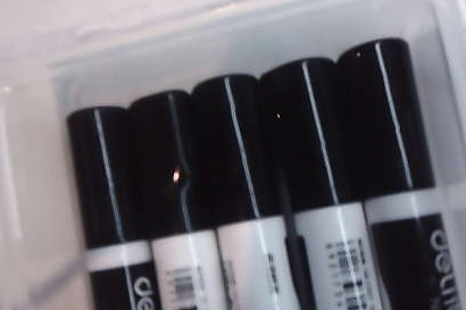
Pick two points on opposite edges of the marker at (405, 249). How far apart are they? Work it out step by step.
Real size ≈ 1.5 cm
Endpoints: (375, 256), (448, 240)
Apparent size = √((448 − 375)² + (256 − 240)²) = 75 px
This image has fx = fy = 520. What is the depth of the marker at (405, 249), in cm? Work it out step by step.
Distance from the camera = focal length × real size / apparent size = 520 × 1.5 / 75 = 10.4 cm
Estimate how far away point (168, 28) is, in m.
0.13
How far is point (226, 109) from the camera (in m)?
0.11
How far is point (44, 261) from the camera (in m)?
0.13
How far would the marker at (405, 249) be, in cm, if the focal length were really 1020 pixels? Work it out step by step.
Distance from the camera = focal length × real size / apparent size = 1020 × 1.5 / 75 = 20.4 cm
